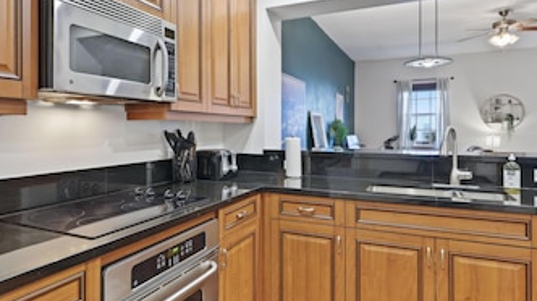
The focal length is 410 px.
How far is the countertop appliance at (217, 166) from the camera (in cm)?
280.5
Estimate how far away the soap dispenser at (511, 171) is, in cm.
243.8
